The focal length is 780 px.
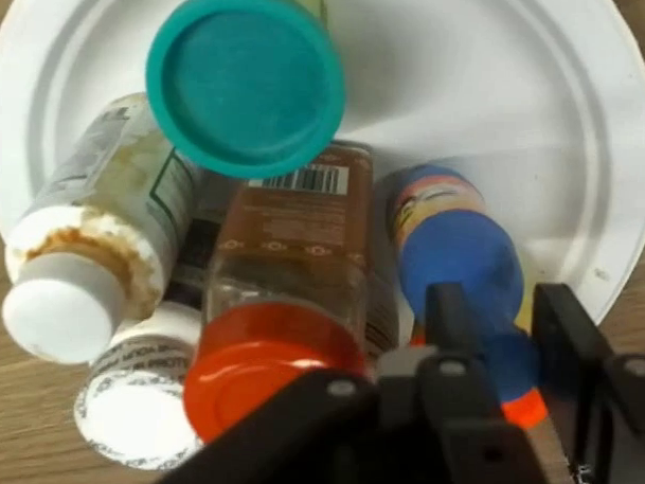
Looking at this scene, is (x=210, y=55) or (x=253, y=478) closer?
(x=253, y=478)

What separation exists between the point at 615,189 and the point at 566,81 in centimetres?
4.0

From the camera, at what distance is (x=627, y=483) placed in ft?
0.37

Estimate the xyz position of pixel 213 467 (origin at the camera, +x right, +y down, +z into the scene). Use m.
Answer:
(-0.014, 0.029, 0.102)

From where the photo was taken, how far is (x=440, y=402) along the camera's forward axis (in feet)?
0.38

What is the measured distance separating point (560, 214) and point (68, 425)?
0.769 feet

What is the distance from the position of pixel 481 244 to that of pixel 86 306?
98mm

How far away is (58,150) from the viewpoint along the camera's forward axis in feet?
0.87

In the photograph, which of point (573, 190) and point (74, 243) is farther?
point (573, 190)

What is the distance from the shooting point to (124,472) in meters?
0.37

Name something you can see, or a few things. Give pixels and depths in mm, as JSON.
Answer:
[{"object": "blue bottle", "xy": [461, 258], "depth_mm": 191}]

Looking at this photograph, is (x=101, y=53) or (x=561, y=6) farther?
(x=101, y=53)

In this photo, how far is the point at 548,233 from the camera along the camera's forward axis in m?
0.27

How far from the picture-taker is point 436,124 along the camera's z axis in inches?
10.17

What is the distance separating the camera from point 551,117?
0.25 meters

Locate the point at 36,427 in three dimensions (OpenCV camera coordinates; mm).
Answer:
(-128, 83, 358)

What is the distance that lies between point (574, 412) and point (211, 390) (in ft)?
0.28

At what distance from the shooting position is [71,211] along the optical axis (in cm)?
19.9
